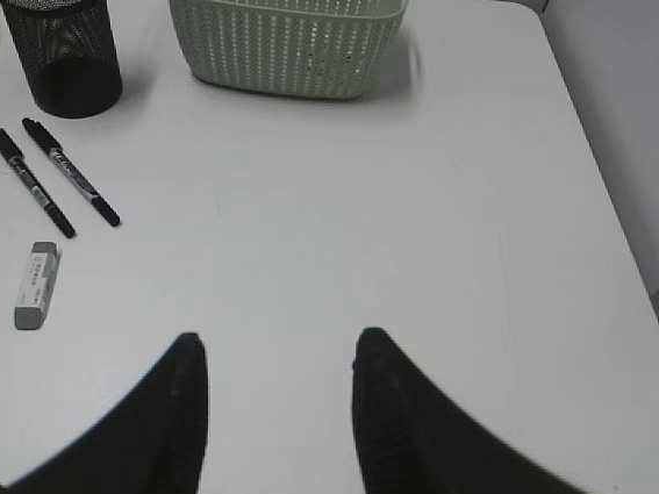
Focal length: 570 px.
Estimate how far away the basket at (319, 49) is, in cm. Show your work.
Actual size ≈ 17.0 cm
Opposite edges: (183, 49), (385, 49)
Apparent size = 385 - 183 = 202 px
Distance = focal length * actual size / apparent size = 570 * 17.0 / 202 = 48.0 cm
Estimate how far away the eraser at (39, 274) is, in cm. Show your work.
Actual size ≈ 6.2 cm
Opposite edges: (26, 329), (48, 242)
Apparent size = sqrt((48 - 26)^2 + (329 - 242)^2) = 90 px
Distance = focal length * actual size / apparent size = 570 * 6.2 / 90 = 39.3 cm
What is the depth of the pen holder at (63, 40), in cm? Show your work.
Actual size ≈ 7.1 cm
Opposite edges: (22, 62), (113, 45)
Apparent size = sqrt((113 - 22)^2 + (62 - 45)^2) = 93 px
Distance = focal length * actual size / apparent size = 570 * 7.1 / 93 = 43.5 cm
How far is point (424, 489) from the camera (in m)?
0.074
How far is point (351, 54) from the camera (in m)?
0.465
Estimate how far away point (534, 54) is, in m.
0.571
